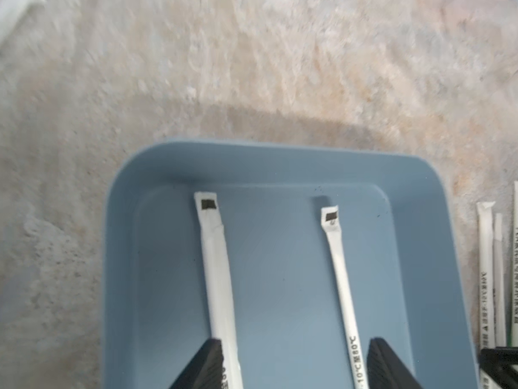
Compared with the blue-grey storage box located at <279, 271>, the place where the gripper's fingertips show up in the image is lower.
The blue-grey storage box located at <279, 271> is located 6cm from the end effector's fingertips.
